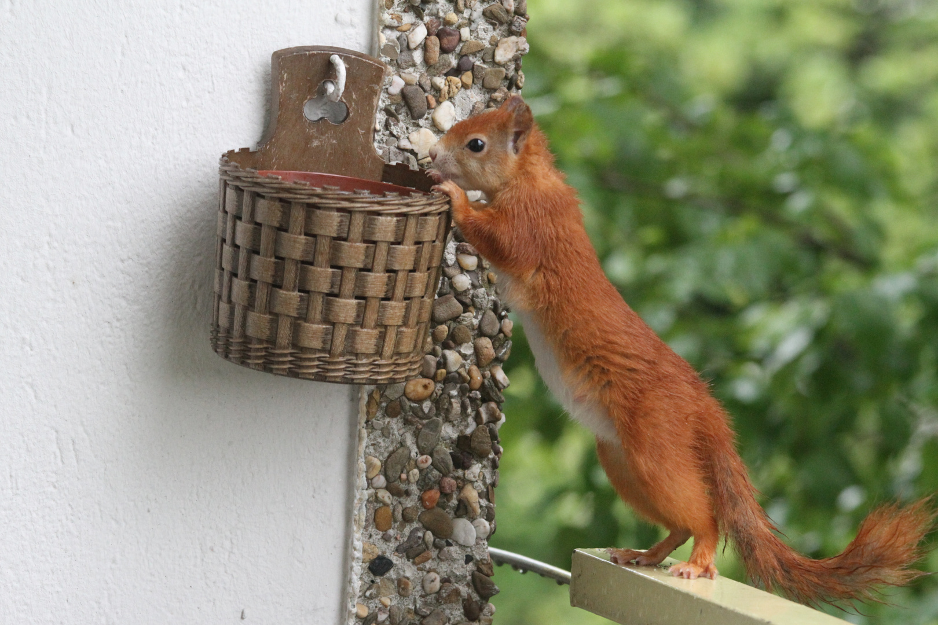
I'd like to know the distance between the red bowl inside basket seen at x=340, y=183 and the wicker basket seen at x=323, y=253.
Answer: 8.6 cm
How about the wicker basket seen at x=323, y=253, does it exceed 20 cm across?
Answer: Nope
What is the true length of the wicker basket seen at x=323, y=253, not its size in pixels?
Answer: 16.7 cm
